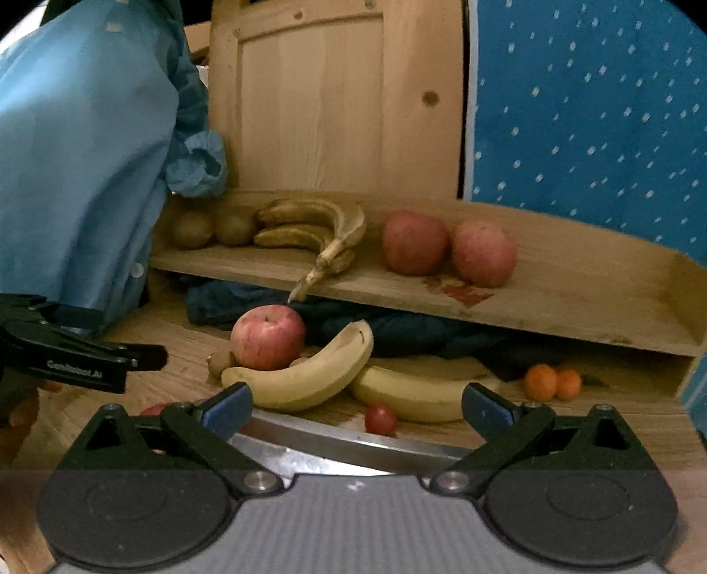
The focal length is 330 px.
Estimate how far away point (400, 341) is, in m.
0.29
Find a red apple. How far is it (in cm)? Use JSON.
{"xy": [268, 338], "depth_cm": 25.5}
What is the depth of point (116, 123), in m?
0.26
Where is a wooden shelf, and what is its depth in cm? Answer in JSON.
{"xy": [552, 310], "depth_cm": 25.8}
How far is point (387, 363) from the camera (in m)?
0.30
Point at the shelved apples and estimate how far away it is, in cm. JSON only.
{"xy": [484, 254], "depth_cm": 27.1}
